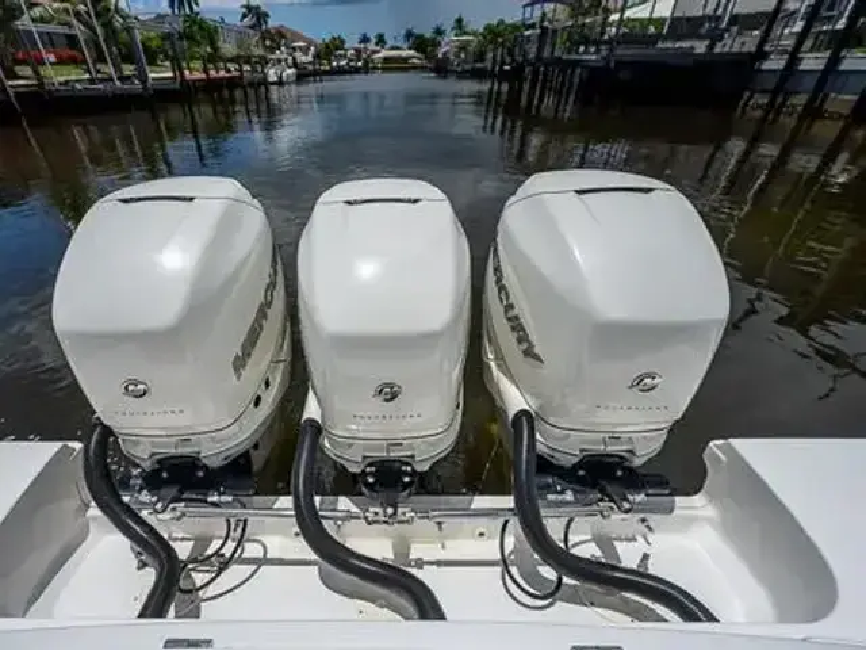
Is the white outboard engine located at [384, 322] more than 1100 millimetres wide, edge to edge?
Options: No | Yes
No
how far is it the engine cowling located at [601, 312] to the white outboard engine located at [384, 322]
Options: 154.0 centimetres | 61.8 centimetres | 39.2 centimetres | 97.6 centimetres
61.8 centimetres
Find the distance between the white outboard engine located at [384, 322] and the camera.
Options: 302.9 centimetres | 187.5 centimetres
187.5 centimetres
